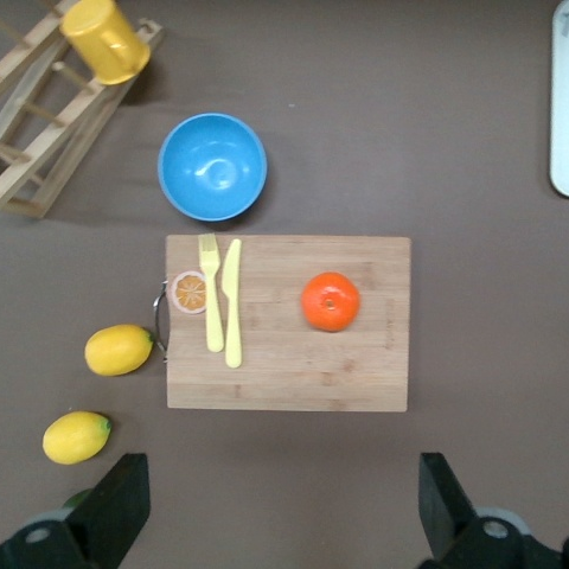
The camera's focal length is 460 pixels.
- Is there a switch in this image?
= nope
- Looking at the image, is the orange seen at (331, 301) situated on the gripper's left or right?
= right
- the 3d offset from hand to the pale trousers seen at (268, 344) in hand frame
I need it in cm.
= no pale trousers visible
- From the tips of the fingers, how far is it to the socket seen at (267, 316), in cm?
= socket not visible
